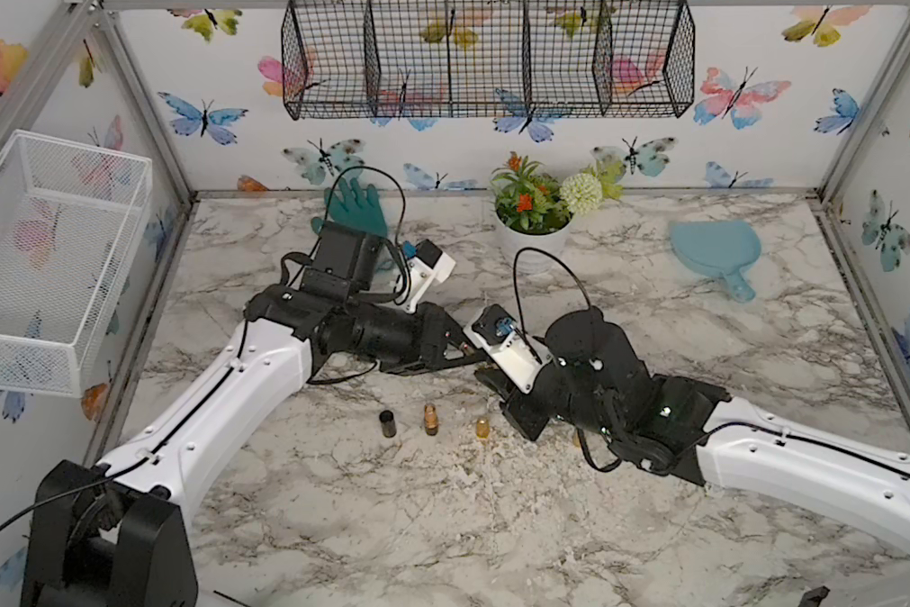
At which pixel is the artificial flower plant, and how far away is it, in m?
(527, 198), 1.003 m
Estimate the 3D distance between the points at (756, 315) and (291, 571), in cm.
76.7
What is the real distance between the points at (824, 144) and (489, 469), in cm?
80.4
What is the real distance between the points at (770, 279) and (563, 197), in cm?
38.5
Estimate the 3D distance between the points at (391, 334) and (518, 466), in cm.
33.1
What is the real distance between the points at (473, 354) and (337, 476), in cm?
29.6
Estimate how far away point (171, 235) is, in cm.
123.6
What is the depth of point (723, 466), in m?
0.542
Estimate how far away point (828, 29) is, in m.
1.028
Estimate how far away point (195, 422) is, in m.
0.486
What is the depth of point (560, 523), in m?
0.864
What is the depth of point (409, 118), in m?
1.169
